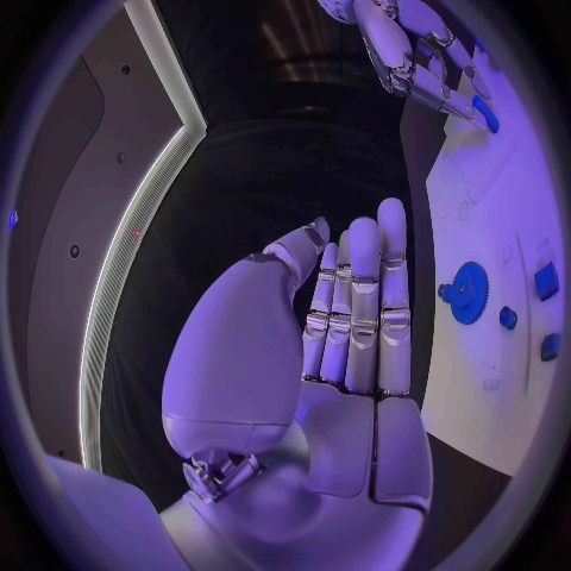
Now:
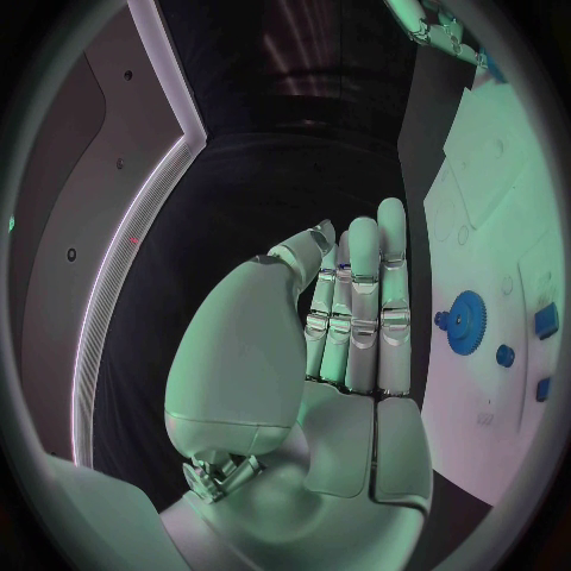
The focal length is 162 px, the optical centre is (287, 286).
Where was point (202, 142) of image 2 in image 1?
[202, 131]
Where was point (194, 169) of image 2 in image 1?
[195, 159]
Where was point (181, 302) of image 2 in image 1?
[186, 290]
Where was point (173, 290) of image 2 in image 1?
[177, 279]
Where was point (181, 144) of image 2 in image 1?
[181, 135]
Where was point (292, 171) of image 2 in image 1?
[294, 157]
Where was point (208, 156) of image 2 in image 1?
[209, 145]
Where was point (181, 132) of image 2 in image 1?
[181, 123]
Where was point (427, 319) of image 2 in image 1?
[431, 293]
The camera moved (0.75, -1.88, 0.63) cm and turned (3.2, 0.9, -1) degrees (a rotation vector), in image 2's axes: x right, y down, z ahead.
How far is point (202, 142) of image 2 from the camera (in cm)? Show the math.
Same point in image 1: (202, 131)
Lens distortion: too large to triangulate
Estimated depth ≈ 115.8 cm
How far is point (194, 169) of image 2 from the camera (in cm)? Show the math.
Same point in image 1: (195, 159)
Lens distortion: too large to triangulate
Estimated depth ≈ 107.1 cm
